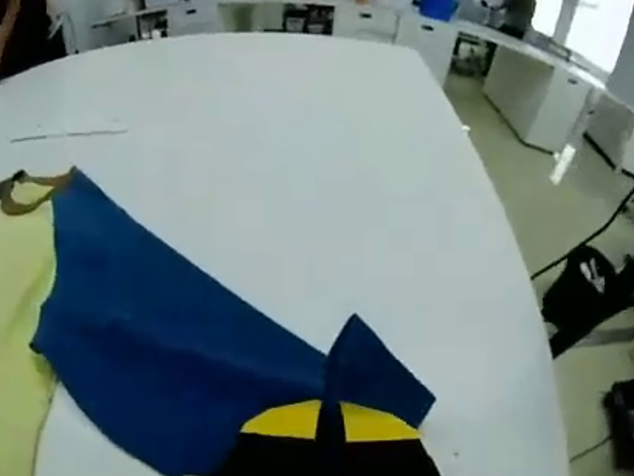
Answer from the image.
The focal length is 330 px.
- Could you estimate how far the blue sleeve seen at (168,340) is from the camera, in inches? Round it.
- 7 in
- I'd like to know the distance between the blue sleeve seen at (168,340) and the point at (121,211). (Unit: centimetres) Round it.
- 14 cm
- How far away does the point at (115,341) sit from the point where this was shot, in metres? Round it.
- 0.17 m
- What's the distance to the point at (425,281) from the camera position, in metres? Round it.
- 0.23 m
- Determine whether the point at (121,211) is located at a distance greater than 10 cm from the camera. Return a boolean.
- true
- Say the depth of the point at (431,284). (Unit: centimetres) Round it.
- 23 cm
